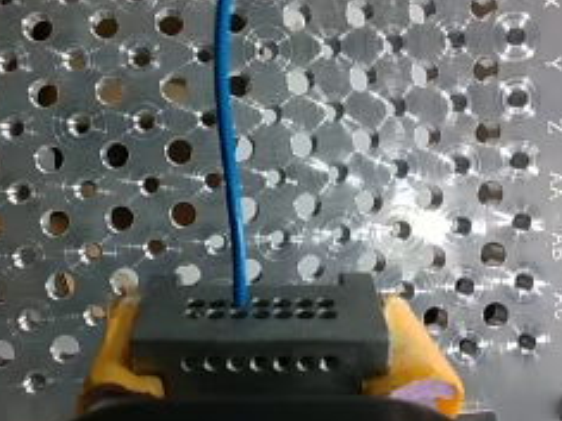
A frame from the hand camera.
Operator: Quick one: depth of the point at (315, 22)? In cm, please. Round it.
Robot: 23 cm.
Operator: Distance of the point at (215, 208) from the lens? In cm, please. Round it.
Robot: The depth is 23 cm.
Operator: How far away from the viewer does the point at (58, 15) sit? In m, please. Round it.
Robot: Approximately 0.22 m.
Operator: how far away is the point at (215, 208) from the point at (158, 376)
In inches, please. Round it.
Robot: Around 4 in, point to point.
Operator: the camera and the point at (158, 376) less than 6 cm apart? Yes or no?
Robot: No.
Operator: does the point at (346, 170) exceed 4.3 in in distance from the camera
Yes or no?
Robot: Yes.
